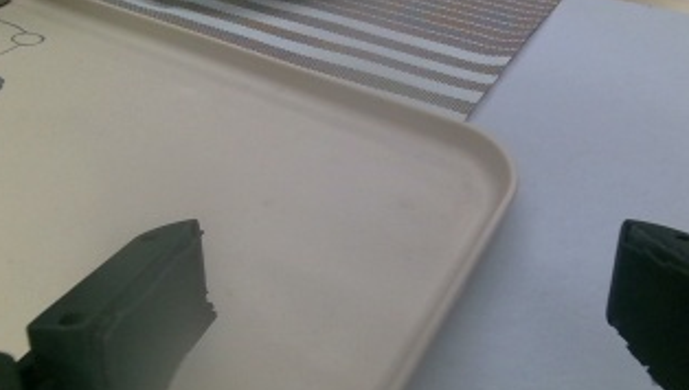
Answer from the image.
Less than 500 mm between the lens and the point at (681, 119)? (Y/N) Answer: Y.
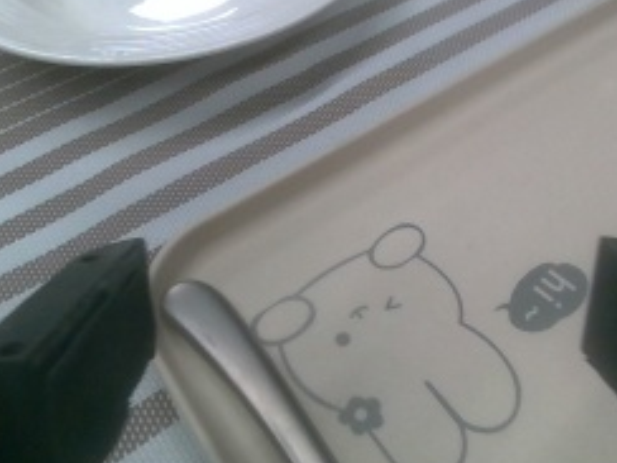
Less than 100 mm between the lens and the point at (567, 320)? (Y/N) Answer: N.
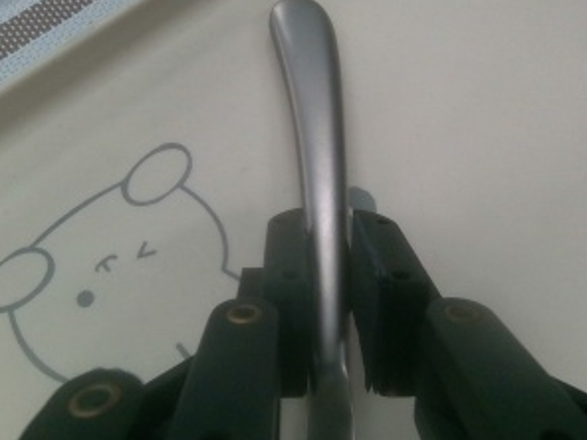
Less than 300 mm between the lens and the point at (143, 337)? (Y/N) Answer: Y.
